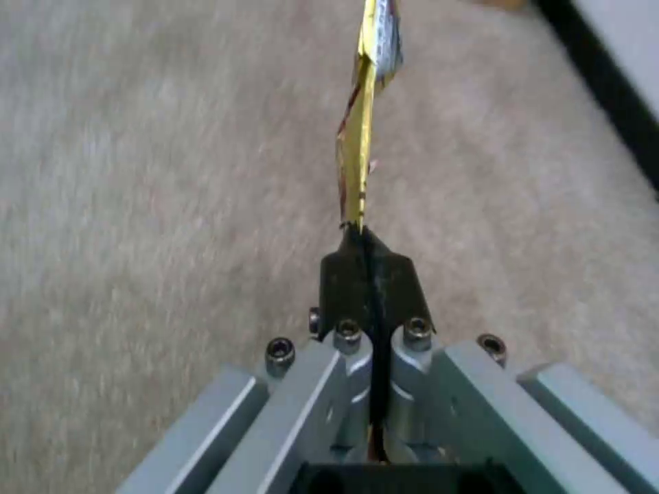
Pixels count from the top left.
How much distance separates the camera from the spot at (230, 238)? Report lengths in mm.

roughly 234 mm

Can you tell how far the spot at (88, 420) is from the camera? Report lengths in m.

roughly 0.168 m

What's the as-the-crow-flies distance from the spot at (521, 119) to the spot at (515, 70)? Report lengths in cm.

roughly 8.8 cm

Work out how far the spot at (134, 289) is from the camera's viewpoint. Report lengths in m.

roughly 0.200 m

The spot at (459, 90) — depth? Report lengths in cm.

roughly 42.3 cm

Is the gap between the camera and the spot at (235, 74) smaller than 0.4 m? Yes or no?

yes

